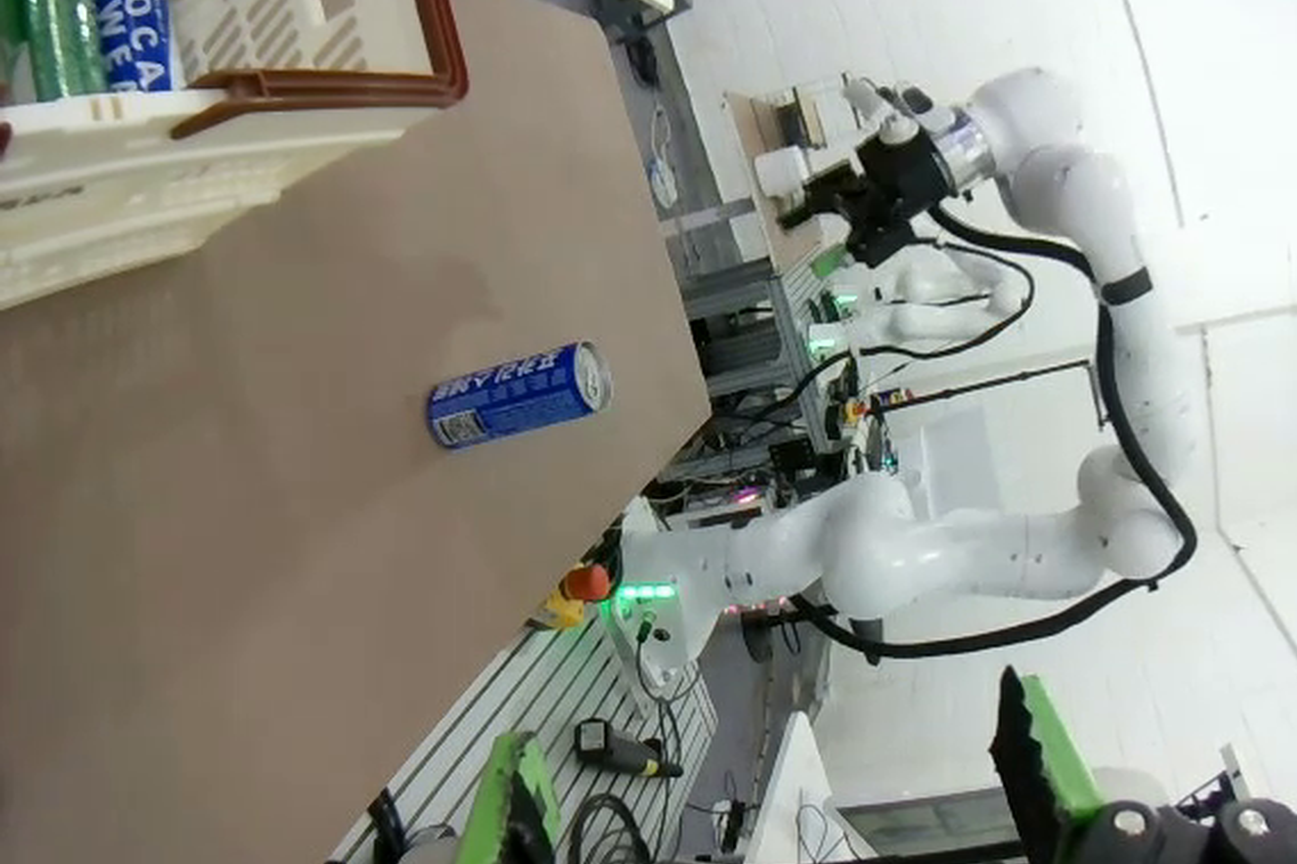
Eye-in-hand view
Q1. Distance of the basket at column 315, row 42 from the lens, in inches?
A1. 12.5 in

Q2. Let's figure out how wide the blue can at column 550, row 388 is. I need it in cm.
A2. 5.0 cm

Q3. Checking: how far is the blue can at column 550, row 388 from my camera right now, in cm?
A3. 54.7 cm

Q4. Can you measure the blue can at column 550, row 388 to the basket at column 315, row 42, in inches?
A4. 11.1 in

